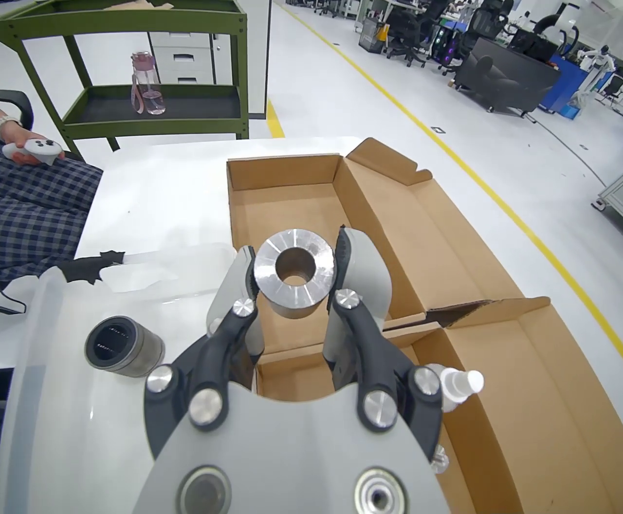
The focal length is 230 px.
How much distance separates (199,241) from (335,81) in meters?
2.807

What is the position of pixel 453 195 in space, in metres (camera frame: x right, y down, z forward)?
(1.037, -0.349, 1.528)

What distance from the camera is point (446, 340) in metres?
0.256

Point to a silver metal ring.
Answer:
[297,296]

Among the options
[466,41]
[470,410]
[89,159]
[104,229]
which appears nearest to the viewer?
[470,410]

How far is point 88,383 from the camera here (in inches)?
10.07

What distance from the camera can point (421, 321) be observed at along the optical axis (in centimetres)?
26.7

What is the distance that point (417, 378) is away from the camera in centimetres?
6.9

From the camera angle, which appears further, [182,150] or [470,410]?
[182,150]

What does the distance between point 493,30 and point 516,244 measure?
341.2cm

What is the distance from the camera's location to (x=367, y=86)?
252.7cm

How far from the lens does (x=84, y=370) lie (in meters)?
0.263

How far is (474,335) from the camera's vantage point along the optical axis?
0.906 feet

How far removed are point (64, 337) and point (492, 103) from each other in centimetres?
405.5

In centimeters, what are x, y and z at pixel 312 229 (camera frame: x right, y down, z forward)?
(2.0, -3.1, 41.2)

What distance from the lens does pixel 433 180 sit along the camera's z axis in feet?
1.747

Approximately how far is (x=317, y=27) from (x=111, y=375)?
5.579 m

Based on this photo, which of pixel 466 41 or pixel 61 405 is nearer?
pixel 61 405
